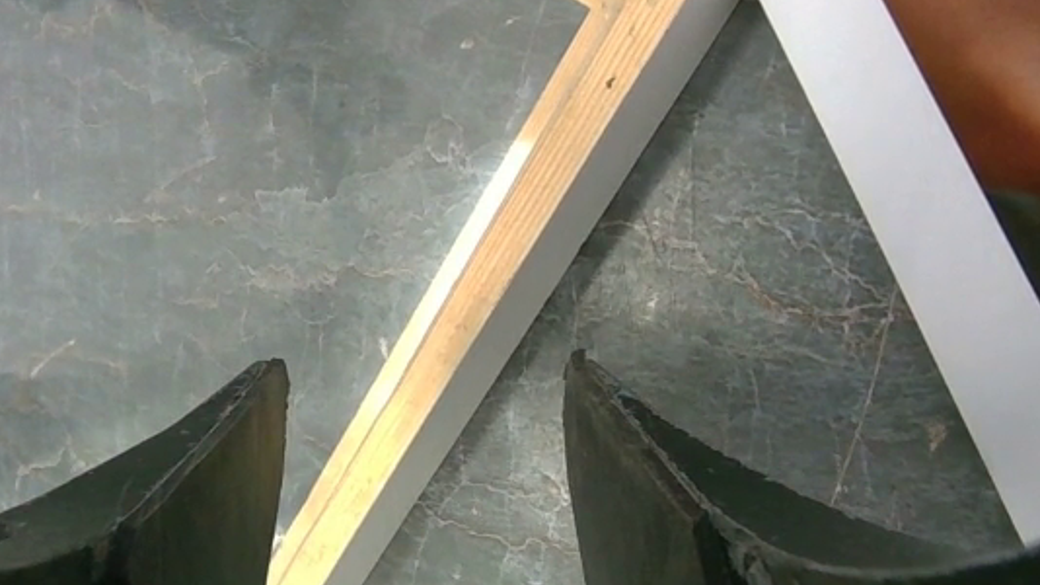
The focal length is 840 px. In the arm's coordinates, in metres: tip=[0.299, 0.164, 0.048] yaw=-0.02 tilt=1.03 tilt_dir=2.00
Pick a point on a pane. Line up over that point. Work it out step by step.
Pane: pixel (180, 69)
Spot straight below the gripper: (535, 358)
Gap right in the picture ≈ -0.121 m
Gap up in the picture ≈ 0.080 m
Picture right, in the arm's axes = (cos(yaw), sin(yaw)) = (cos(-0.02), sin(-0.02)) = (1.000, -0.020)
Picture up, in the arm's axes = (-sin(yaw), cos(yaw)) = (0.020, 1.000)
Move = gap right × picture right + gap up × picture up = -0.121 × (1.000, -0.020) + 0.080 × (0.020, 1.000) = (-0.119, 0.082) m
Goal = tip + move = (0.299, 0.164) + (-0.119, 0.082) = (0.180, 0.246) m
Length of the move = √((-0.119)² + 0.082²) = 0.145 m
Lined up already (within 0.02 m)? 0.145 ≥ 0.02, so no
